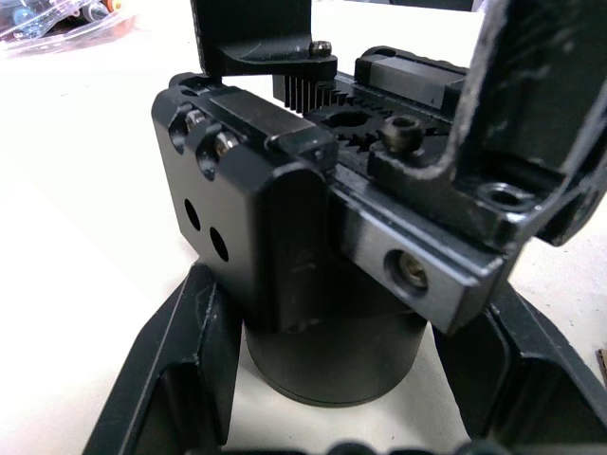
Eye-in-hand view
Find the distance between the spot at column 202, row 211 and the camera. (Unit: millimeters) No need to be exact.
64 millimetres

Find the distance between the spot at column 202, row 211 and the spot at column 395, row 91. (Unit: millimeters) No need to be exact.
45 millimetres

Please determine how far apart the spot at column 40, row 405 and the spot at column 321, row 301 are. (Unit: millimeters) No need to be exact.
76 millimetres

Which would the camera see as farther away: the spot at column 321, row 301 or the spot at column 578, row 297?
the spot at column 578, row 297

